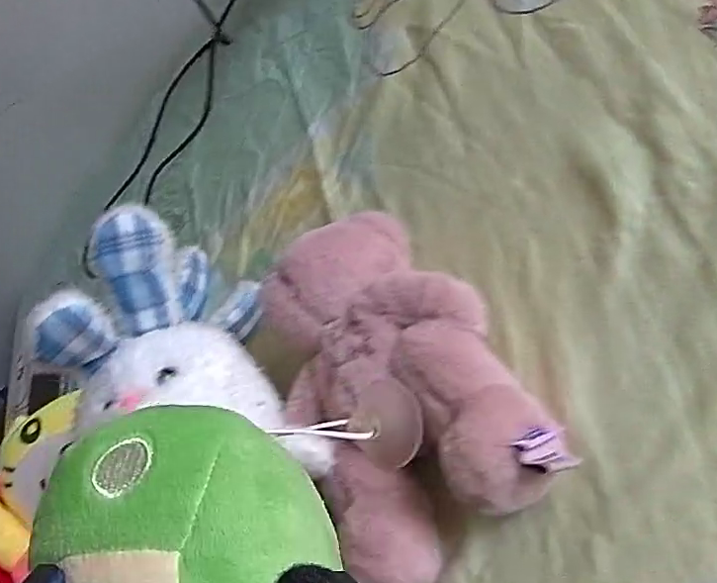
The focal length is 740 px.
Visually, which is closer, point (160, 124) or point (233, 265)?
point (233, 265)

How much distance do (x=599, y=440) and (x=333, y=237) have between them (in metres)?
0.135

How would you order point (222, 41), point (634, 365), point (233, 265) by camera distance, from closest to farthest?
1. point (634, 365)
2. point (233, 265)
3. point (222, 41)

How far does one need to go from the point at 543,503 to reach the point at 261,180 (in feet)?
0.951

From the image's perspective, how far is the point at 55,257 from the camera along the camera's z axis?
0.773m

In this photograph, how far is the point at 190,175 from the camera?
0.553m

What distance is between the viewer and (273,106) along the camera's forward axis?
0.484 metres

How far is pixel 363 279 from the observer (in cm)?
29.4

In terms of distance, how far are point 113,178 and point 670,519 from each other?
618mm

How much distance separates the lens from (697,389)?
212 mm

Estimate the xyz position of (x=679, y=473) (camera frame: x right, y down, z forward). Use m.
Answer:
(0.101, 0.051, 0.207)

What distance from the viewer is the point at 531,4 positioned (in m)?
0.321

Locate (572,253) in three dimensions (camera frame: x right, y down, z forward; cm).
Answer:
(8.0, -1.6, 26.7)

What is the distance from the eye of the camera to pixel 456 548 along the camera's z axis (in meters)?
0.260

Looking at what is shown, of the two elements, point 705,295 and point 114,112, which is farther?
point 114,112

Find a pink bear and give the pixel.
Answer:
[455,383]

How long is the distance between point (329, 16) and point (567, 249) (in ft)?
0.884

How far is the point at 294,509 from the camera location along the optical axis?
0.131 m
